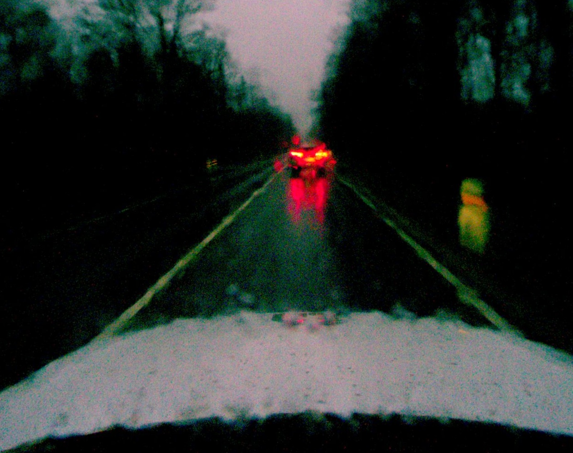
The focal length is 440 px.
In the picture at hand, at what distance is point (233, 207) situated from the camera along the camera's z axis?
10540 mm

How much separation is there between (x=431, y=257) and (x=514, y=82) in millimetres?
24473

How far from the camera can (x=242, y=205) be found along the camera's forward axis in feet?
38.3

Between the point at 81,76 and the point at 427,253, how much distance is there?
26.7 m

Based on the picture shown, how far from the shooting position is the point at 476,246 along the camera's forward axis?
6.43 metres

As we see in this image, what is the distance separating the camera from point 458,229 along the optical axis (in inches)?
310

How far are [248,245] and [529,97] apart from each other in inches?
580

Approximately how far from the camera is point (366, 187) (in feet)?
53.7

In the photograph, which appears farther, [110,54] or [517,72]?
[110,54]

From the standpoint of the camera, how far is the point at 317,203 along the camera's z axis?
22619 millimetres

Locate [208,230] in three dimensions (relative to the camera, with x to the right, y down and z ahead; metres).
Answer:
(-1.42, 0.05, 8.20)

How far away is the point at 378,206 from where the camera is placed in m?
11.0

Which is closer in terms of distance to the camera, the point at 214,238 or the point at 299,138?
the point at 214,238

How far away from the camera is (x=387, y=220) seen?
917 cm

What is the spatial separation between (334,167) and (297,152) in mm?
2081

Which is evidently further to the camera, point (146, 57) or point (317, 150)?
point (146, 57)

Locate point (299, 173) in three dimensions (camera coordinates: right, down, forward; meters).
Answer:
(0.66, -2.65, 22.39)

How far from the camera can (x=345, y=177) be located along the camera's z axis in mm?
20556

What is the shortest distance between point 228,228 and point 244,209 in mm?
2377

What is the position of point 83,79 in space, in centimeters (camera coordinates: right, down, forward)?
(-1254, -887, 2654)

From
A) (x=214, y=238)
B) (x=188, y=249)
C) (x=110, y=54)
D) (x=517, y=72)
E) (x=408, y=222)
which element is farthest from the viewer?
(x=110, y=54)

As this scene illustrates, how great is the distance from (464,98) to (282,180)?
12.4 m

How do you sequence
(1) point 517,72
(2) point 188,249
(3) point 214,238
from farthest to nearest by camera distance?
(1) point 517,72, (3) point 214,238, (2) point 188,249
